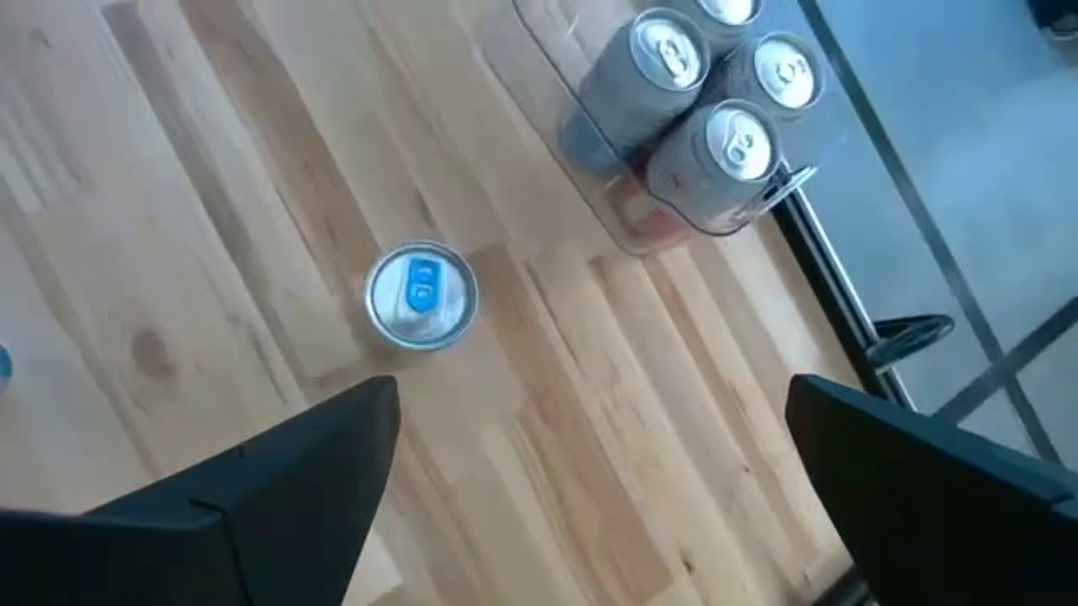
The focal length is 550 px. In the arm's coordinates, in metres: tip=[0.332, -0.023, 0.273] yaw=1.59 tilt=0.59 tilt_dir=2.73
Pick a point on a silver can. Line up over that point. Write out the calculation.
Silver can: pixel (421, 293)
Spot straight below the gripper: (454, 399)
Gap right in the image ≈ -0.030 m
Gap up in the image ≈ 0.048 m
Image right, in the arm's axes = (cos(yaw), sin(yaw)) = (cos(1.59), sin(1.59)) = (-0.019, 1.000)
Image up, in the arm's axes = (-sin(yaw), cos(yaw)) = (-1.000, -0.019)
Move = gap right × image right + gap up × image up = -0.030 × (-0.019, 1.000) + 0.048 × (-1.000, -0.019) = (-0.047, -0.031) m
Target = tip + move = (0.332, -0.023) + (-0.047, -0.031) = (0.285, -0.054) m
Distance to move = √((-0.047)² + (-0.031)²) = 0.056 m
Lined up already (within 0.02 m)? 0.056 ≥ 0.02, so no
